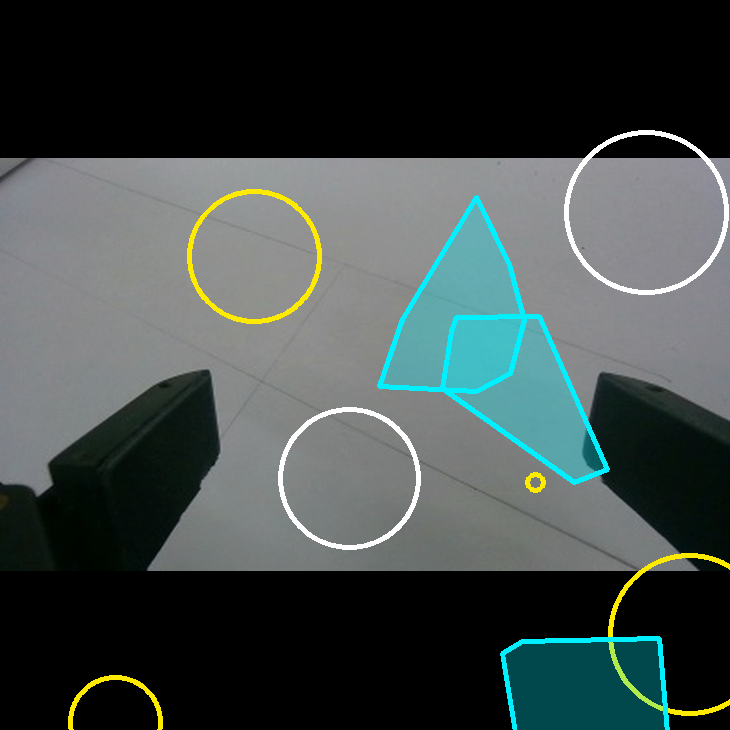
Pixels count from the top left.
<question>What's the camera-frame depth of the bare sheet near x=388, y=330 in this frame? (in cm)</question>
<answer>21.6 cm.</answer>
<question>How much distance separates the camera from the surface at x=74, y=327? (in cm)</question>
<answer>24.0 cm.</answer>
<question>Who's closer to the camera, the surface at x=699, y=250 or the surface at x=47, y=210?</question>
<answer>The surface at x=699, y=250.</answer>
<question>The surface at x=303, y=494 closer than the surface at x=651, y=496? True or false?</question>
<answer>False.</answer>
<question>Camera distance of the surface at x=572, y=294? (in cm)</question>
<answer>21.6 cm.</answer>
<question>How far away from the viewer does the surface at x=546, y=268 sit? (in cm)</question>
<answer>22.6 cm.</answer>
